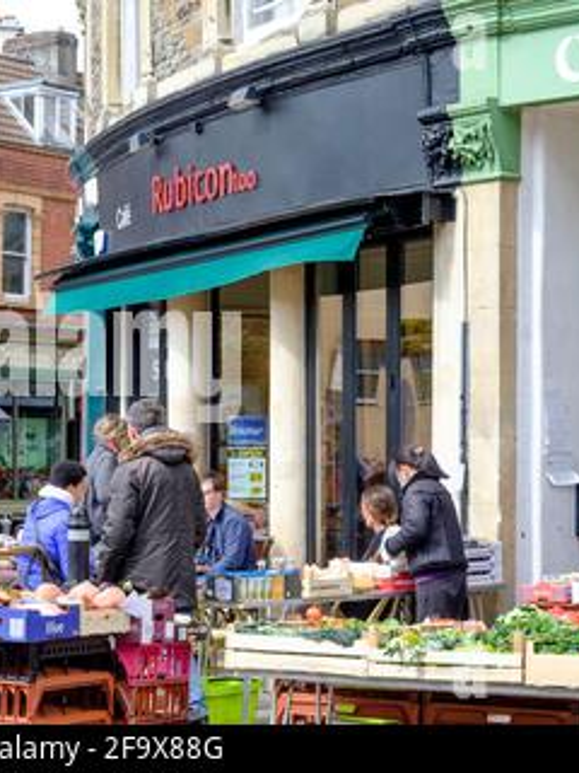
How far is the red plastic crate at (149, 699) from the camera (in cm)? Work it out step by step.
Opposite edges: (117, 695), (188, 693)
Physical size ≈ 37.3 cm
Apparent size = sqrt((188 - 117)^2 + (695 - 693)^2) = 71 px
Focal length ≈ 1870 px
Distance from the camera = focal length * physical size / apparent size = 1870 * 37.3 / 71 = 982.4 cm
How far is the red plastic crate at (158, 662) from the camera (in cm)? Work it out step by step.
Opposite edges: (117, 659), (191, 659)
Physical size ≈ 38.2 cm
Apparent size = 191 - 117 = 74 px
Distance from the camera = focal length * physical size / apparent size = 1870 * 38.2 / 74 = 965.3 cm
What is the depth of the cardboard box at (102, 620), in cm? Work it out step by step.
Opposite edges: (79, 622), (131, 622)
Physical size ≈ 25.9 cm
Apparent size = 131 - 79 = 52 px
Distance from the camera = focal length * physical size / apparent size = 1870 * 25.9 / 52 = 931.4 cm
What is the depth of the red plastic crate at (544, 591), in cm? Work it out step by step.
Opposite edges: (522, 593), (571, 593)
Physical size ≈ 28.6 cm
Apparent size = 571 - 522 = 49 px
Distance from the camera = focal length * physical size / apparent size = 1870 * 28.6 / 49 = 1091.5 cm
